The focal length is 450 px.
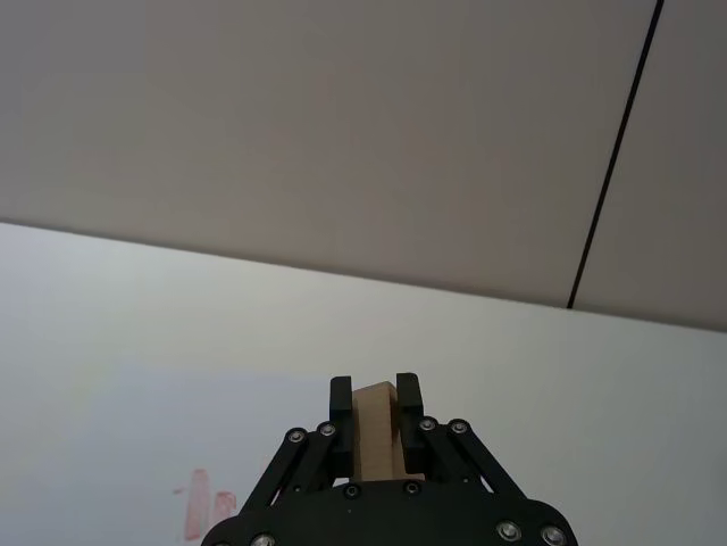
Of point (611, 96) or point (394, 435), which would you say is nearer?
point (394, 435)

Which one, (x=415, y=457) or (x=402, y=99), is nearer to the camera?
(x=415, y=457)

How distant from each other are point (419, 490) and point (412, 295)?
330 mm

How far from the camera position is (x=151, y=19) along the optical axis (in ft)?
1.337

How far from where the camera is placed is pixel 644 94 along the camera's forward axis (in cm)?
34.4

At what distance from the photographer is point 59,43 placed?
0.430 m

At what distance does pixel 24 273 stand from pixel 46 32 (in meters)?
0.234

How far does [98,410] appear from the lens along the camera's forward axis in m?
0.321

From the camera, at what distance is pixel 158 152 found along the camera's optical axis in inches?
18.72

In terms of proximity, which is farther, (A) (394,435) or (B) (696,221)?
(B) (696,221)

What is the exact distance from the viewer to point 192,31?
40.6cm

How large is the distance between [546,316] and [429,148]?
0.624 feet

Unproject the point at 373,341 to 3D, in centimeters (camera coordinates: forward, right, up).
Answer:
(38.5, 0.6, -5.9)

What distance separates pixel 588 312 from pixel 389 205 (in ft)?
0.733

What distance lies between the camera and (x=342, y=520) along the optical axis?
100 millimetres

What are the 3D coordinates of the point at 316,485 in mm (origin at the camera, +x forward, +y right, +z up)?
(127, -14, -61)

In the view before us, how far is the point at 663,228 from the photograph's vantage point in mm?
386

